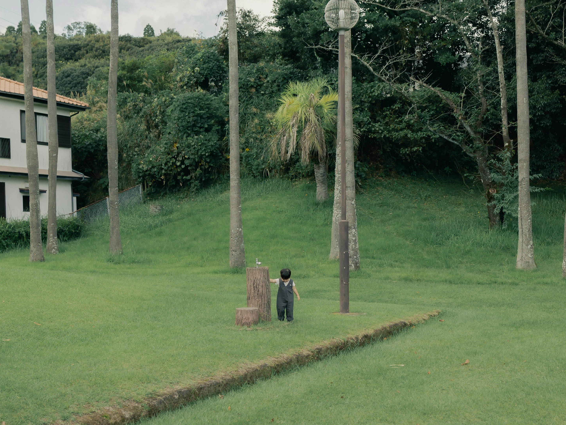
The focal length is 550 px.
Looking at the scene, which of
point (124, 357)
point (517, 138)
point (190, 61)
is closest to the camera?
point (124, 357)

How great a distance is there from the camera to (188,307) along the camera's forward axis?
10738mm

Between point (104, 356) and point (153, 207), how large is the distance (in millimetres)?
20267

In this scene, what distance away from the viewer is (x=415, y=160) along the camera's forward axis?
28296 millimetres

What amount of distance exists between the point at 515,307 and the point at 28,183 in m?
22.7

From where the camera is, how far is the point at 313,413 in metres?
5.63

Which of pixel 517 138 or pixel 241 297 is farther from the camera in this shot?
pixel 517 138

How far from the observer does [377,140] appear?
2785 cm

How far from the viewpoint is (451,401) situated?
5.90 meters

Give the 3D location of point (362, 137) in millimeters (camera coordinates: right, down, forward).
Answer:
(3973, -3737, 27305)

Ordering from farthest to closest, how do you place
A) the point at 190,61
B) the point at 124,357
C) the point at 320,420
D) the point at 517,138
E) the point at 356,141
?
the point at 190,61
the point at 356,141
the point at 517,138
the point at 124,357
the point at 320,420

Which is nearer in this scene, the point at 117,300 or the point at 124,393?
the point at 124,393

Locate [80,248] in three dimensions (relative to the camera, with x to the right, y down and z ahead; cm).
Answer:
(-817, 143, 2209)

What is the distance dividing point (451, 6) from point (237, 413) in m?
21.3

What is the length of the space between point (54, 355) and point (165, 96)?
2516 centimetres

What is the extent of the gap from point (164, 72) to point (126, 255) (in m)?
23.6

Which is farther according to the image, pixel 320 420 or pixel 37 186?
pixel 37 186

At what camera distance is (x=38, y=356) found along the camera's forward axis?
6931mm

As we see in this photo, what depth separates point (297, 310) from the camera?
1088 centimetres

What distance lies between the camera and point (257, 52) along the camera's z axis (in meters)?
32.5

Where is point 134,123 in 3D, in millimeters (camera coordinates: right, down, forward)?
(-8527, -5126, 31560)

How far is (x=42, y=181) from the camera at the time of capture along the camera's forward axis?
87.7 ft

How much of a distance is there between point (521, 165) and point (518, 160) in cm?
17
